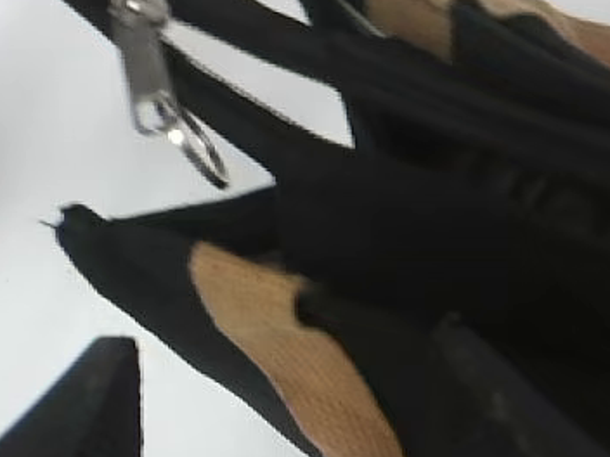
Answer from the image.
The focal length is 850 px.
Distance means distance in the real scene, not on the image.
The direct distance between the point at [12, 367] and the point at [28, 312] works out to 0.025 meters.
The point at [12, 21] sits 0.423 meters from the camera.
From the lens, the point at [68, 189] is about 0.389 meters away.
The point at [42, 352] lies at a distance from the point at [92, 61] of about 0.137 meters.
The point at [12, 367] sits 0.375 meters from the camera.
